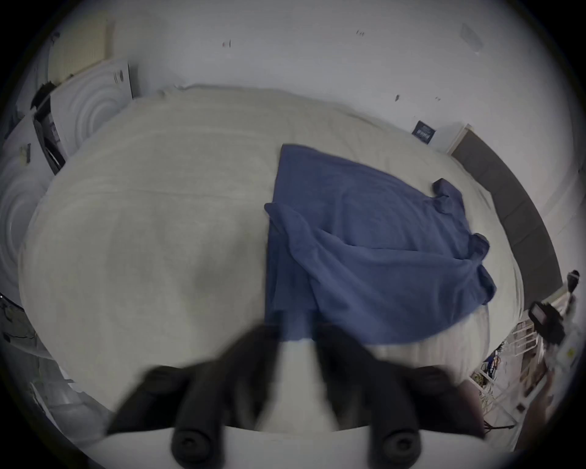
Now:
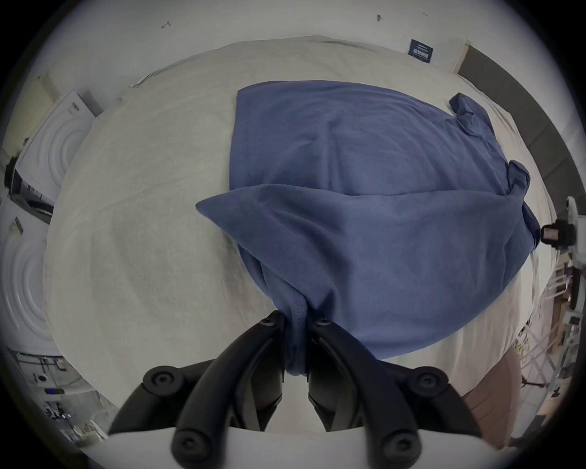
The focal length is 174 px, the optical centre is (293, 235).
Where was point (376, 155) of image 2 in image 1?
[368, 221]
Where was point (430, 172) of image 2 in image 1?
[402, 237]
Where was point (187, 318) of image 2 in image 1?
[220, 302]
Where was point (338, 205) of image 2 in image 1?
[341, 248]
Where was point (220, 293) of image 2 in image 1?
[255, 287]
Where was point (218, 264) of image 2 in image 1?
[257, 267]
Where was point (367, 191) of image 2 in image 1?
[359, 243]
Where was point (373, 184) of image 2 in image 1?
[363, 239]
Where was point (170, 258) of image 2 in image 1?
[215, 254]
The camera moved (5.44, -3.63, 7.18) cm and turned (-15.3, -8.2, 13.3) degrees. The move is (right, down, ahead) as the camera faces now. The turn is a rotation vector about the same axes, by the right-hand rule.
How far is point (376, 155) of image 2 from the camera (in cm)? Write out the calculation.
Match in image 1: (368, 221)
Lens distortion: too large to triangulate
Estimated depth ≈ 16.2 cm
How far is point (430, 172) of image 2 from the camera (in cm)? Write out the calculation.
Match in image 1: (402, 237)
Lens distortion: too large to triangulate
Estimated depth ≈ 16.0 cm
